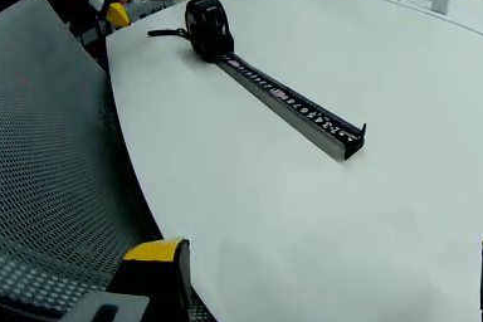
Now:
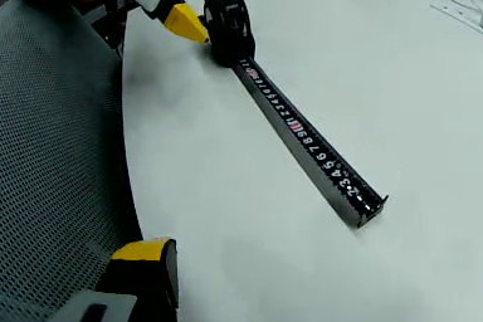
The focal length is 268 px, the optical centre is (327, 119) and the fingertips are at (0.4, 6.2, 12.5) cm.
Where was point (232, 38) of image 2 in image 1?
[212, 36]
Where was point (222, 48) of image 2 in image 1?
[203, 45]
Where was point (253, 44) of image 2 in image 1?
[231, 41]
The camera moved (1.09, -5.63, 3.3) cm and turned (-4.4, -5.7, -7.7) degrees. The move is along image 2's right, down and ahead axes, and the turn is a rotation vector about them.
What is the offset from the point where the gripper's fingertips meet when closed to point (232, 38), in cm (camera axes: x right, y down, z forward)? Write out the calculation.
Match in image 1: (212, 36)
Lens distortion: too large to triangulate
Estimated depth ~ 29.3 cm
Right of the camera ~ -11.3 cm
Down from the camera ~ -9.6 cm
From the fingertips = (right, down, depth) - fingertips = (-11.3, -9.6, 29.3) - (0.4, 6.2, 12.5) = (-11.7, -15.8, 16.8) cm
Between the fingers? no
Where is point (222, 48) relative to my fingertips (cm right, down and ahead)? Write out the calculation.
Match in image 1: (203, 45)
Lens distortion: too large to triangulate
Estimated depth ~ 30.1 cm
Right of the camera ~ -12.9 cm
Down from the camera ~ -8.6 cm
From the fingertips = (right, down, depth) - fingertips = (-12.9, -8.6, 30.1) - (0.4, 6.2, 12.5) = (-13.3, -14.8, 17.6) cm
Between the fingers? no
